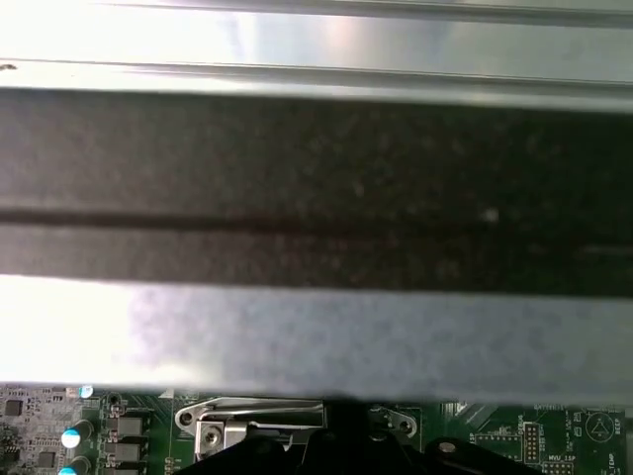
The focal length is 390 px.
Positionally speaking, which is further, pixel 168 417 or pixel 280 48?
pixel 280 48

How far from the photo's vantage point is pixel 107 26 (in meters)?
0.207

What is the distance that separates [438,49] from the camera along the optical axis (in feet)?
0.683

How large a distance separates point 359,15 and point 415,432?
0.208m

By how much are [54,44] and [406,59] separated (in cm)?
19.0

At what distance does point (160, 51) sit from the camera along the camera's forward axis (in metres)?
0.209

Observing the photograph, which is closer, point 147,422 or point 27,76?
point 147,422

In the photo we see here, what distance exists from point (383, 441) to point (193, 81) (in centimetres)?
19.5

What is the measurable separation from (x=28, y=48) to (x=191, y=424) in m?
0.213

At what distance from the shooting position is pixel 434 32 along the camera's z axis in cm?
20.7

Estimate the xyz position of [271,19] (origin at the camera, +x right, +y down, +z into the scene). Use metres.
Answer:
(-0.024, -0.119, 0.207)

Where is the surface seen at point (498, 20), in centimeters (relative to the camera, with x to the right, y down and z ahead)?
(9.7, -11.9, 20.6)

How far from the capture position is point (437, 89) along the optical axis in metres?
0.209

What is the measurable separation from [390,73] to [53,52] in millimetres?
182

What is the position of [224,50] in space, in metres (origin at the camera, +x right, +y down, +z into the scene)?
(-0.050, -0.103, 0.209)

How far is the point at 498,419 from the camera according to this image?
0.550ft

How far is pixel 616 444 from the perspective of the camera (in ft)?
0.549

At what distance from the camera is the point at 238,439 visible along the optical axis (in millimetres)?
158

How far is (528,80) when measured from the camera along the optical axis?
211mm

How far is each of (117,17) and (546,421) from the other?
0.947ft

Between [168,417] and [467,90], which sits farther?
[467,90]
